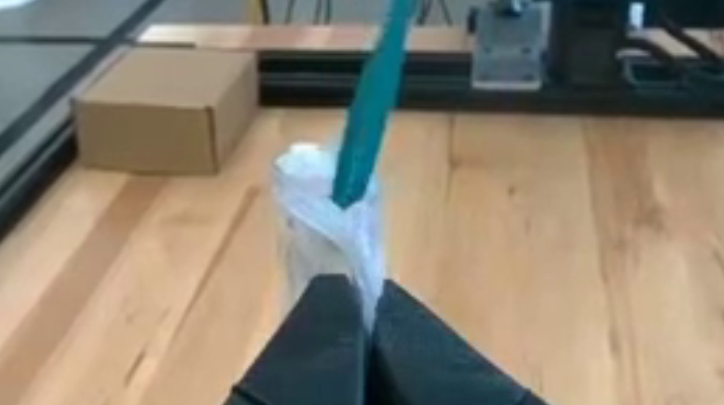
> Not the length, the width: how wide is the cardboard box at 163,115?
Approx. 128 mm.
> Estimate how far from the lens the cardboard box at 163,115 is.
Approx. 616 mm.
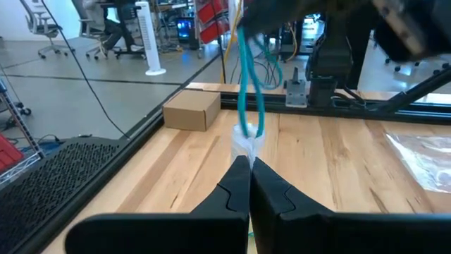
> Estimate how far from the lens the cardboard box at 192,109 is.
Approx. 496 mm.
